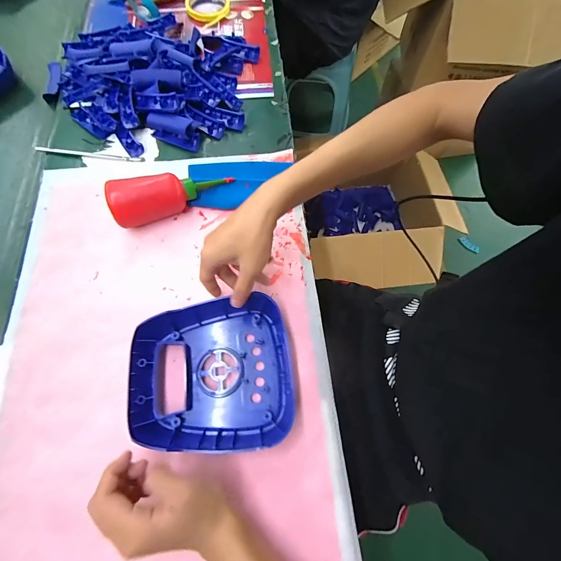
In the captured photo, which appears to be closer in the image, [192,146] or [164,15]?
[192,146]

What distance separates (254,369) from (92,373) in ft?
0.653

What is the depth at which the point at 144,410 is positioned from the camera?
326 millimetres

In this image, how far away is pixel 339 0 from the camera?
920mm

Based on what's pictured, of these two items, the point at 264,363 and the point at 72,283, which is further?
the point at 72,283

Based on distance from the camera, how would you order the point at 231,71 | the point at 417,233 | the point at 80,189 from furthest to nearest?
the point at 417,233 > the point at 231,71 > the point at 80,189

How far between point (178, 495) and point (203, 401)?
0.348 ft

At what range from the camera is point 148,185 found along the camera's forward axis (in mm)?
401

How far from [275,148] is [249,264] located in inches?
11.09

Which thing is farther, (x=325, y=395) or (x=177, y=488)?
(x=325, y=395)

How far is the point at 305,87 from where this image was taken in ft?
4.731

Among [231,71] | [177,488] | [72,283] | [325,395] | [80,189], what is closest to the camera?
[177,488]

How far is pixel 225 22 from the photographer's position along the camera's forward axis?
63.2 centimetres

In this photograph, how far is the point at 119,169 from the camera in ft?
1.581

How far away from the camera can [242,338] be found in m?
0.377

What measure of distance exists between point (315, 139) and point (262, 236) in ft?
3.185

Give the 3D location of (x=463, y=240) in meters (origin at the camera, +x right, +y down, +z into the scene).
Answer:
(0.822, -0.180, 1.338)

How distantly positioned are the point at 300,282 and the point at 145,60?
502mm

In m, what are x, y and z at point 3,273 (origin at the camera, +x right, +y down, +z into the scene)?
(-0.408, -0.011, 0.439)

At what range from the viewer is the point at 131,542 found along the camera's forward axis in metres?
0.236

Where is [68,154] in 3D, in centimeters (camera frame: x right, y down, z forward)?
(-35.2, -20.9, 49.6)

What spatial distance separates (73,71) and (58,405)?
564 mm

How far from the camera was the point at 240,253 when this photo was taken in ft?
1.020
